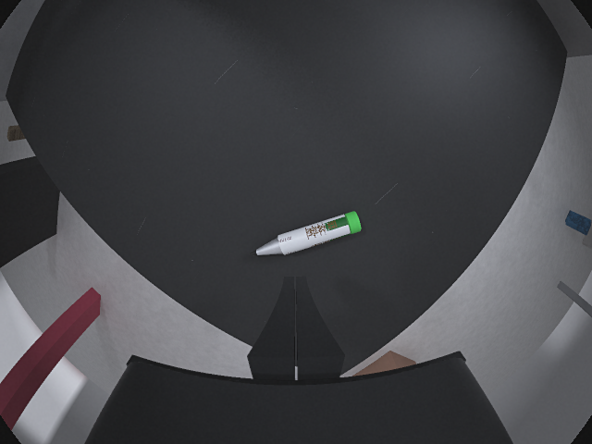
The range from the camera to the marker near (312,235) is 16.1cm.
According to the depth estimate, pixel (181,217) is 17.5cm from the camera.
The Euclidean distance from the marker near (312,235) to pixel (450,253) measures 14.8cm.
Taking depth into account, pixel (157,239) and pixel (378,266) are 21.0cm apart.
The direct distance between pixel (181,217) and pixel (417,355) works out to 160.8cm.
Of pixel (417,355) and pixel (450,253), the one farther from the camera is pixel (417,355).
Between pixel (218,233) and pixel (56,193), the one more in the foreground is pixel (218,233).
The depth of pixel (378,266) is 18.8cm.
